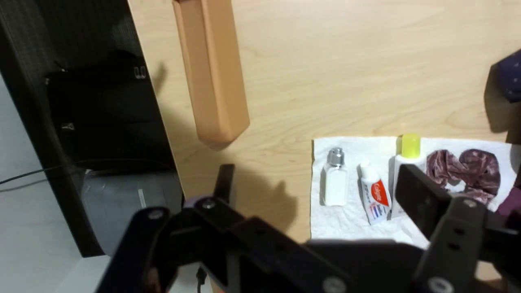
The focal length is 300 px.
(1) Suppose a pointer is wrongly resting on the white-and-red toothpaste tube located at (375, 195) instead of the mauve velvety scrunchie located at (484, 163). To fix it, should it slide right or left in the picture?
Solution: Right
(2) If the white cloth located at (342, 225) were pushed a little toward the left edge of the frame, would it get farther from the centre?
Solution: No
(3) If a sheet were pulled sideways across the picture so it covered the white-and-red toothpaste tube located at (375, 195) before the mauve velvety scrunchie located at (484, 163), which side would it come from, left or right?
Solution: Left
